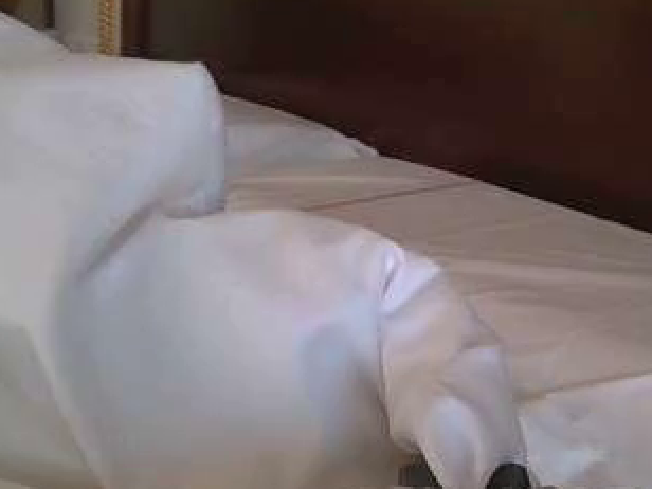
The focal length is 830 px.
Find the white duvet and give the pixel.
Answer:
(176, 348)

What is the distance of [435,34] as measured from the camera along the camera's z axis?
1.24 meters

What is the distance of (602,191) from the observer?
1042 mm

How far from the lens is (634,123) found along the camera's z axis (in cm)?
99.4

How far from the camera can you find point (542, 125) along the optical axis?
1.11 m

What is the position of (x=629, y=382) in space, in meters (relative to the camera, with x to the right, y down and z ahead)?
(0.211, 0.096, 0.554)

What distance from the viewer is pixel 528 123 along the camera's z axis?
1.13 meters

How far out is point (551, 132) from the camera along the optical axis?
3.600ft

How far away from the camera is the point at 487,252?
0.77 meters

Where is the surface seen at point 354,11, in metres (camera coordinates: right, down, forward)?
(0.050, -0.381, 1.383)

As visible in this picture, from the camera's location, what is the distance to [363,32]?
1.37 meters

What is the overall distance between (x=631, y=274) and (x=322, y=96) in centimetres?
85.1
